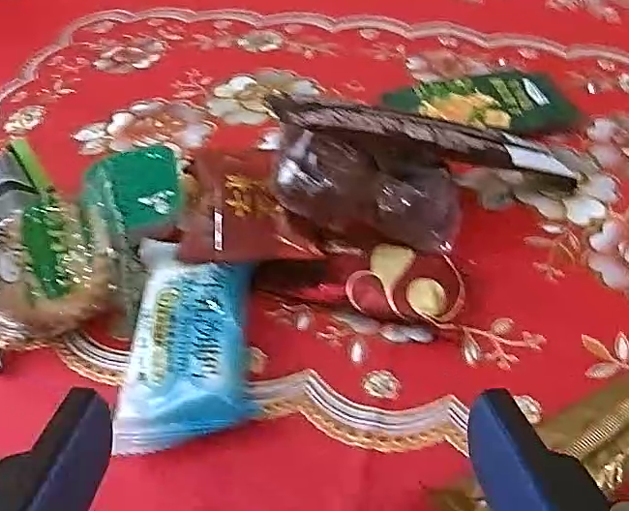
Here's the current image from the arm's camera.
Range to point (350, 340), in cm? 21.2 cm.
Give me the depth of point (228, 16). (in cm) 38.4 cm.
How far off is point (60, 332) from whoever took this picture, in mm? 219 mm.
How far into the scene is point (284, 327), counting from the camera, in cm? 21.7 cm.
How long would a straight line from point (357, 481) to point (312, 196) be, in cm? 10.1 cm.
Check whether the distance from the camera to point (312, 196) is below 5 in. No.
